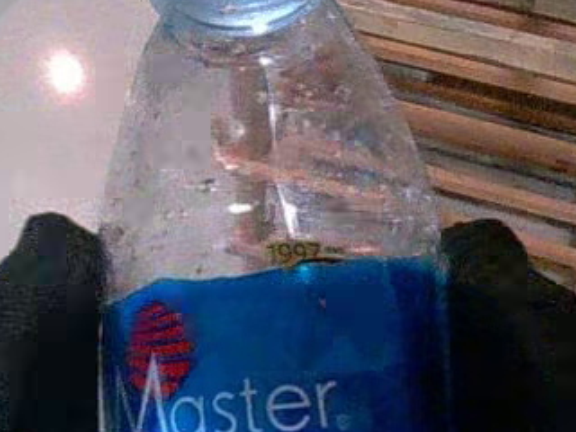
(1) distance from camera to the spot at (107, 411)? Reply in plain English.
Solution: Roughly 8.1 cm from the viewpoint.
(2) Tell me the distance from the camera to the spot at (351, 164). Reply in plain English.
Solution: Roughly 8.9 cm from the viewpoint.
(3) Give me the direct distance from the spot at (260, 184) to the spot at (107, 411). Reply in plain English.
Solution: Roughly 3.1 cm in a straight line.
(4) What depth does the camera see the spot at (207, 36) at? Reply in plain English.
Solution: That's 9.5 cm.
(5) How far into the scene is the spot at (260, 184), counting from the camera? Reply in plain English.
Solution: Roughly 8.4 cm from the viewpoint.
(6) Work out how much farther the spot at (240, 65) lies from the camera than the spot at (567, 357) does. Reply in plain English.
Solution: 2.2 cm more distance.
